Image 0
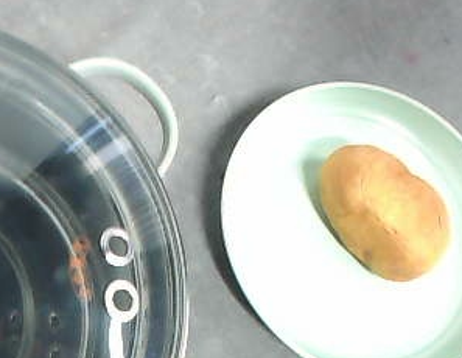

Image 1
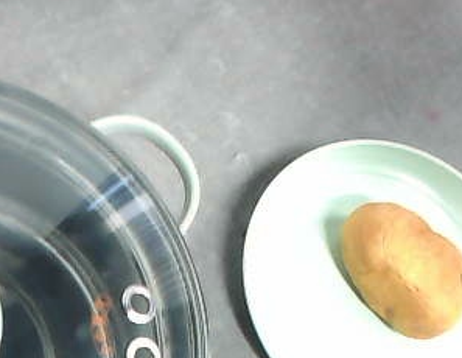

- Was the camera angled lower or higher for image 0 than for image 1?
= lower
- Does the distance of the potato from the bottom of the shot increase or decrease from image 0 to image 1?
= decrease
